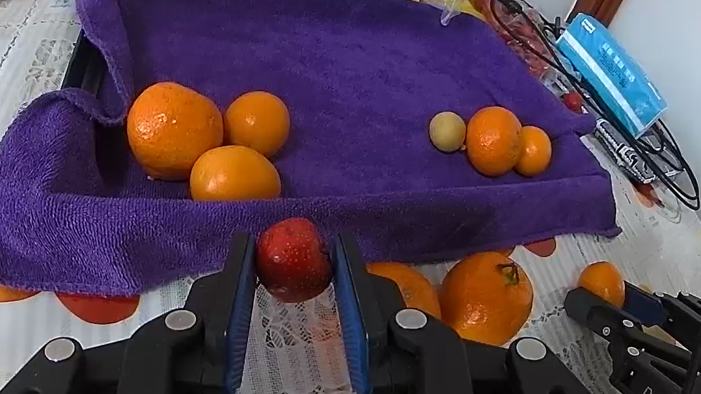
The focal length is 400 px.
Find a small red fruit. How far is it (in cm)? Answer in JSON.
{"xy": [294, 257], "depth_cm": 10.5}
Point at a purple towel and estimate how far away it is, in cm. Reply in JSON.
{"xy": [340, 75], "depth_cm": 27.1}
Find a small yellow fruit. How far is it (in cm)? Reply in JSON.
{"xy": [448, 132], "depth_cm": 23.1}
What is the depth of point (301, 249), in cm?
10.6
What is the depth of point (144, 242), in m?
0.13
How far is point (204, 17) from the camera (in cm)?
27.3
